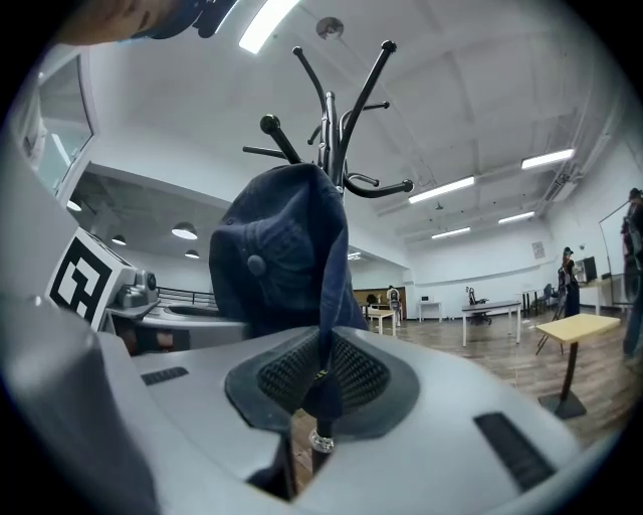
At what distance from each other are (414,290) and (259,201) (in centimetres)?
623.6

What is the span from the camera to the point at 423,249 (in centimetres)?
503.3

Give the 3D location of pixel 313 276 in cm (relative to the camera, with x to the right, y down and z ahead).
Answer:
(-0.8, 1.8, 12.2)

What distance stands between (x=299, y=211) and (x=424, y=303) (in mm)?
6244

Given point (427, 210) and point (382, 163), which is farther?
point (427, 210)

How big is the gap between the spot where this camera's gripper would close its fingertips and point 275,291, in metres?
0.041

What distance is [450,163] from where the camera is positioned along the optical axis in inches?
85.14

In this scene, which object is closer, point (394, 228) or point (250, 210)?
point (250, 210)

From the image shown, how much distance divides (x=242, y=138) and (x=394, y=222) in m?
4.393

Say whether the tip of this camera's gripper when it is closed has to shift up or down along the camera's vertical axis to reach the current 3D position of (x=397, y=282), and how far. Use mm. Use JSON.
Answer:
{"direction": "down", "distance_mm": 985}

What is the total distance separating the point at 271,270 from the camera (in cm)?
11.9

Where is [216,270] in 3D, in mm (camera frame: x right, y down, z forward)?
(-103, 15, 128)

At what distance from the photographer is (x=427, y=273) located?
192.25 inches

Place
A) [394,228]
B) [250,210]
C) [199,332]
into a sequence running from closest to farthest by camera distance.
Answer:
[199,332] < [250,210] < [394,228]

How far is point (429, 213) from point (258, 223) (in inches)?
193.86

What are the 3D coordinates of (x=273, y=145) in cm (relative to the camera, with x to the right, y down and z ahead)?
(-81.1, -177.8, 209.9)

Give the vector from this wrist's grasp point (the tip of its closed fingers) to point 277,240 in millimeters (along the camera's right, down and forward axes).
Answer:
(-30, -64, 11)

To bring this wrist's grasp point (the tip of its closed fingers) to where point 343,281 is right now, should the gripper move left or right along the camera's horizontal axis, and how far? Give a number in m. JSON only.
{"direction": "right", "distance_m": 0.022}

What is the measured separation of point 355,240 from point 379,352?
128.40 inches

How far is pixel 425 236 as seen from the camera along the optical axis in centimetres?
467.8

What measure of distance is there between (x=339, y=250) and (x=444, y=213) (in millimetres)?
5092

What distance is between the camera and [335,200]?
120mm

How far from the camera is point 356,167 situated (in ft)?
9.132

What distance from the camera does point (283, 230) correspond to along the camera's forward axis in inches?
4.67

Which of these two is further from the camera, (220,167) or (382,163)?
(382,163)

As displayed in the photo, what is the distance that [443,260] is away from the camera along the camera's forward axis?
456.0cm

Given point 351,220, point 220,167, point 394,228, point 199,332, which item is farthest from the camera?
point 394,228
